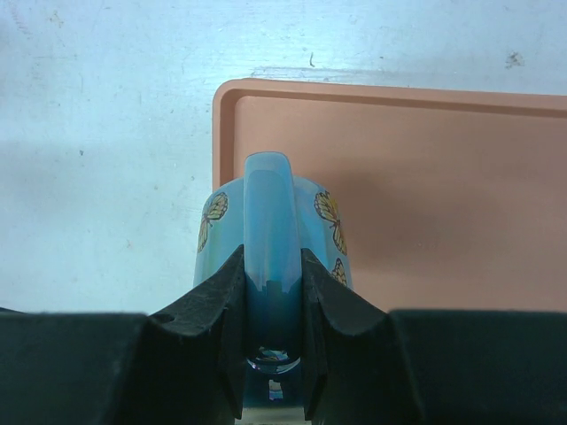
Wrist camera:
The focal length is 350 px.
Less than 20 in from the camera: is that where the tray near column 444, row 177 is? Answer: yep
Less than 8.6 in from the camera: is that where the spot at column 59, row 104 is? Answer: nope
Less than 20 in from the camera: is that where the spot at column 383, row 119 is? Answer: yep
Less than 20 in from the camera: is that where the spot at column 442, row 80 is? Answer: yep
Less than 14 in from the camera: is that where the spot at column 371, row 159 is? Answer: yep
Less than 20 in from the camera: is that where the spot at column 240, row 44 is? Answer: yep
